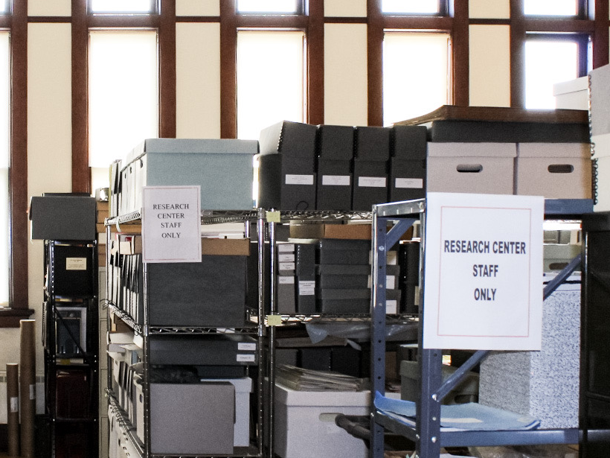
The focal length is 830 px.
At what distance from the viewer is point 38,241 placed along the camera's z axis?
5.78m

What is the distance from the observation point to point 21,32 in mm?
5741

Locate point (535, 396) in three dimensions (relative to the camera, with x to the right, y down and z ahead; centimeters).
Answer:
(51, 38, 199)

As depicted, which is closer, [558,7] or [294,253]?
[294,253]

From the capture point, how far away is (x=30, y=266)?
19.0 feet

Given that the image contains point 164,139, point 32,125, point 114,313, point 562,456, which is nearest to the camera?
point 562,456

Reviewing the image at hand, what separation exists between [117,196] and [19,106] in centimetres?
182

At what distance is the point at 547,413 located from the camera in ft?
6.54

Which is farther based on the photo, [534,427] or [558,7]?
[558,7]

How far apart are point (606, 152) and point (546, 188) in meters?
1.87

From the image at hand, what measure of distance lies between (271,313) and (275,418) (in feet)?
1.42

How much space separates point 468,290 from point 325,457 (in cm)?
187

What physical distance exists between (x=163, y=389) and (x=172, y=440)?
0.67 feet

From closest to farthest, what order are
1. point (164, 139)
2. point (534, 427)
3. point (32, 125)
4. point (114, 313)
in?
point (534, 427), point (164, 139), point (114, 313), point (32, 125)

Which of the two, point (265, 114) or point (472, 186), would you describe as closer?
point (472, 186)

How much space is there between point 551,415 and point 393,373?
2331 millimetres

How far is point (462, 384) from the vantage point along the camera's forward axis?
350 cm

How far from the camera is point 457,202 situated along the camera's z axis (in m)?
1.72

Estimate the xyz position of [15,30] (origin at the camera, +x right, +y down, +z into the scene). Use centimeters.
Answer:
(-210, -144, 573)

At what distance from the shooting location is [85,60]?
19.1 ft

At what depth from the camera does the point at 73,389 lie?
5.08 metres

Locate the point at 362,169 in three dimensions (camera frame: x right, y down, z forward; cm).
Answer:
(24, -26, 361)

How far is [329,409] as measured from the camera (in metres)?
3.41
